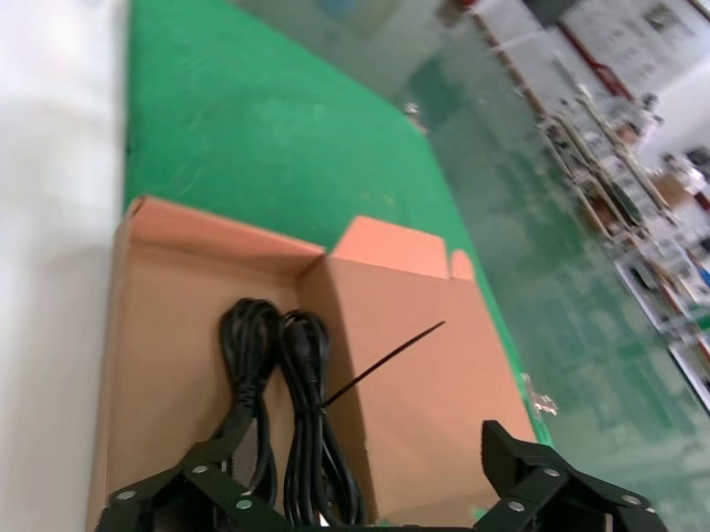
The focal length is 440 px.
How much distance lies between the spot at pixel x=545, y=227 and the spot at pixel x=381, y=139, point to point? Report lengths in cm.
322.5 cm
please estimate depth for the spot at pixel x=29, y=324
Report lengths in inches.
10.9 in
